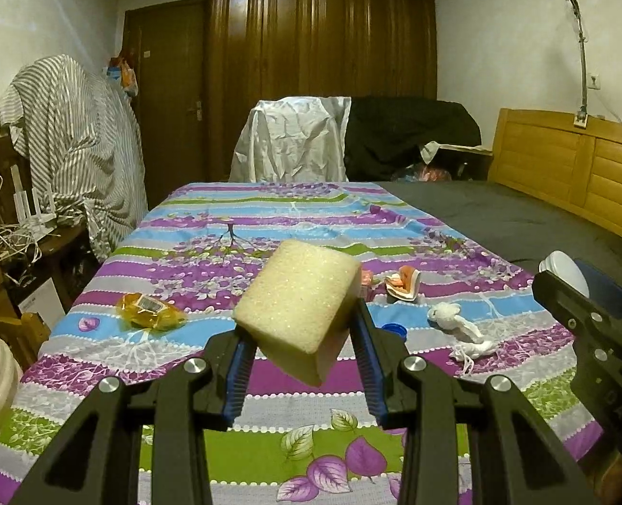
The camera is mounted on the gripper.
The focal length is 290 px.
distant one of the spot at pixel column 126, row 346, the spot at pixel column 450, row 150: the spot at pixel column 450, row 150
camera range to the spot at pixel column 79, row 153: 40.7 inches
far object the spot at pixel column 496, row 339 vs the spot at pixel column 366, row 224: the spot at pixel column 366, row 224
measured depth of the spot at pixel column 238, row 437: 9.5 inches
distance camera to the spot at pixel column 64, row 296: 35.1 inches
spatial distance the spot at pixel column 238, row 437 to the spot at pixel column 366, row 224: 28.7 inches
